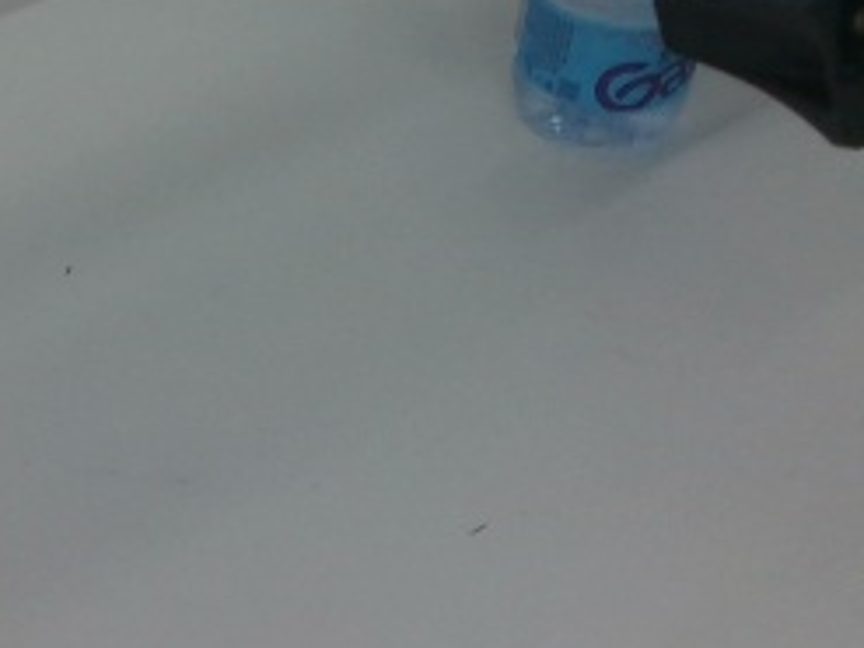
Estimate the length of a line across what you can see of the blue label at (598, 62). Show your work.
Actual size ≈ 5.9 cm
Edges: (521, 36), (680, 90)
Size in pixels = √((680 − 521)² + (90 − 36)²) = 168 px
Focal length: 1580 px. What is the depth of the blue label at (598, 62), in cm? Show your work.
Distance = focal length × actual size / size in pixels = 1580 × 5.9 / 168 = 55.5 cm
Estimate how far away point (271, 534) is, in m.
0.48
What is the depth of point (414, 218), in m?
0.56
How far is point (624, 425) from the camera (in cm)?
50.2
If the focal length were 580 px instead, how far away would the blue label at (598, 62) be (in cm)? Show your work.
Distance = focal length × actual size / size in pixels = 580 × 5.9 / 168 = 20.4 cm
